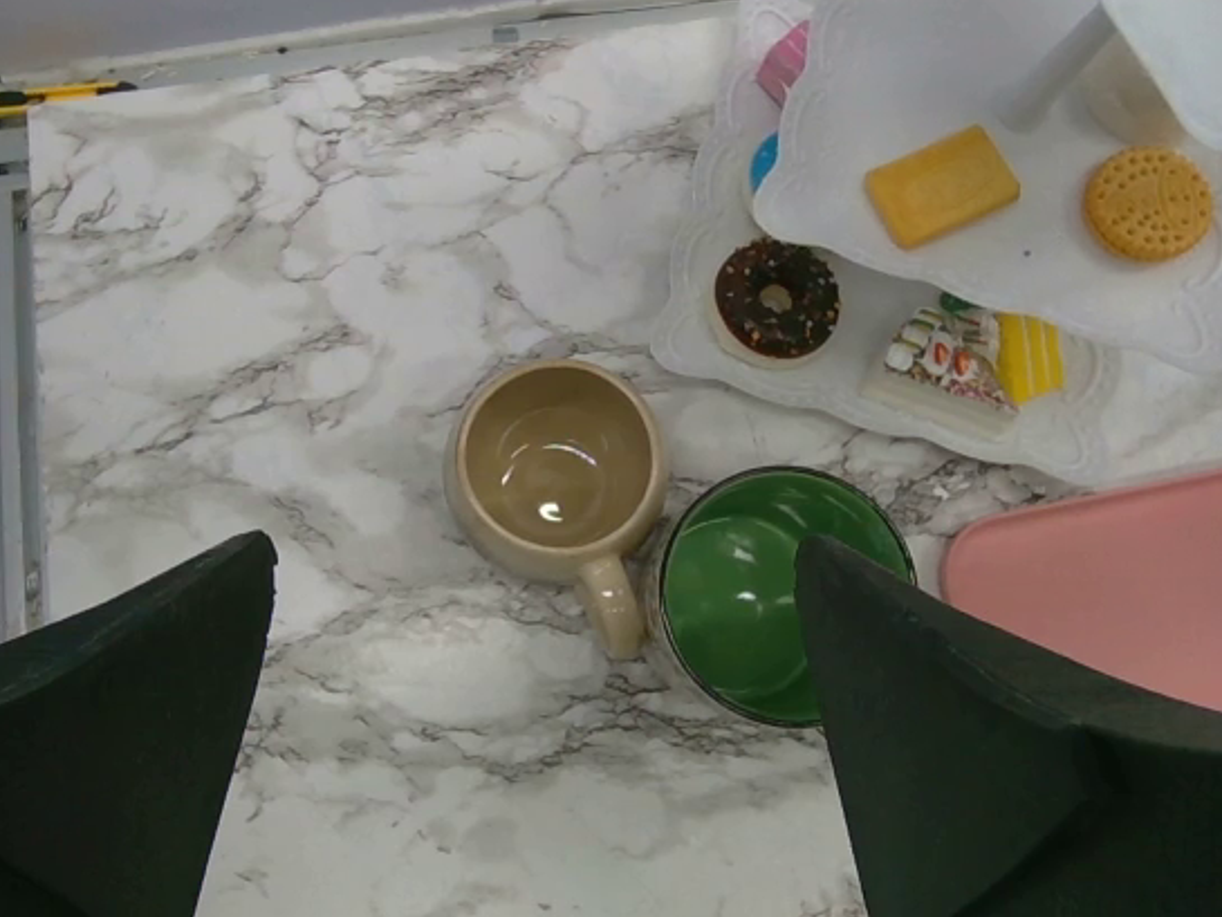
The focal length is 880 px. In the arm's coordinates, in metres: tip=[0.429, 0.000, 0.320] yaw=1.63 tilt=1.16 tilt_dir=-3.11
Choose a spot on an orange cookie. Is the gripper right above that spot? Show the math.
Orange cookie: pixel (1144, 198)
Spot straight below the gripper: (528, 650)
Gap right in the image: about 0.247 m
Gap up in the image: about 0.169 m
Image right, in the arm's axes = (cos(yaw), sin(yaw)) = (cos(1.63), sin(1.63)) = (-0.059, 0.998)
Image up, in the arm's axes = (-sin(yaw), cos(yaw)) = (-0.998, -0.059)
Move = gap right * image right + gap up * image up = 0.247 * (-0.059, 0.998) + 0.169 * (-0.998, -0.059) = (-0.183, 0.237) m
Goal = tip + move = (0.429, 0.000) + (-0.183, 0.237) = (0.246, 0.237) m
Length of the move = sqrt((-0.183)^2 + 0.237^2) = 0.299 m
Lined up (within 0.02 m)? 0.299 >= 0.02, so no
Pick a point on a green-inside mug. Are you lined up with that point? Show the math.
Green-inside mug: pixel (723, 584)
Spot straight below the gripper: (528, 650)
Gap right in the image: about 0.095 m
Gap up in the image: about 0.030 m
Image right, in the arm's axes = (cos(yaw), sin(yaw)) = (cos(1.63), sin(1.63)) = (-0.059, 0.998)
Image up, in the arm's axes = (-sin(yaw), cos(yaw)) = (-0.998, -0.059)
Move = gap right * image right + gap up * image up = 0.095 * (-0.059, 0.998) + 0.030 * (-0.998, -0.059) = (-0.036, 0.093) m
Goal = tip + move = (0.429, 0.000) + (-0.036, 0.093) = (0.393, 0.093) m
Length of the move = sqrt((-0.036)^2 + 0.093^2) = 0.100 m
Lined up (within 0.02 m)? 0.100 >= 0.02, so no
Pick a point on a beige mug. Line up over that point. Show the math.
Beige mug: pixel (557, 476)
Spot straight below the gripper: (528, 650)
Gap right in the image: about 0.013 m
Gap up in the image: about 0.084 m
Image right, in the arm's axes = (cos(yaw), sin(yaw)) = (cos(1.63), sin(1.63)) = (-0.059, 0.998)
Image up, in the arm's axes = (-sin(yaw), cos(yaw)) = (-0.998, -0.059)
Move = gap right * image right + gap up * image up = 0.013 * (-0.059, 0.998) + 0.084 * (-0.998, -0.059) = (-0.085, 0.008) m
Goal = tip + move = (0.429, 0.000) + (-0.085, 0.008) = (0.344, 0.008) m
Length of the move = sqrt((-0.085)^2 + 0.008^2) = 0.085 m
Lined up to begin with (within 0.02 m)? 0.085 >= 0.02, so no
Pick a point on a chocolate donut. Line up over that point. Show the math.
Chocolate donut: pixel (776, 297)
Spot straight below the gripper: (528, 650)
Gap right in the image: about 0.129 m
Gap up in the image: about 0.178 m
Image right, in the arm's axes = (cos(yaw), sin(yaw)) = (cos(1.63), sin(1.63)) = (-0.059, 0.998)
Image up, in the arm's axes = (-sin(yaw), cos(yaw)) = (-0.998, -0.059)
Move = gap right * image right + gap up * image up = 0.129 * (-0.059, 0.998) + 0.178 * (-0.998, -0.059) = (-0.185, 0.118) m
Goal = tip + move = (0.429, 0.000) + (-0.185, 0.118) = (0.244, 0.118) m
Length of the move = sqrt((-0.185)^2 + 0.118^2) = 0.219 m
Lined up to begin with (within 0.02 m)? 0.219 >= 0.02, so no
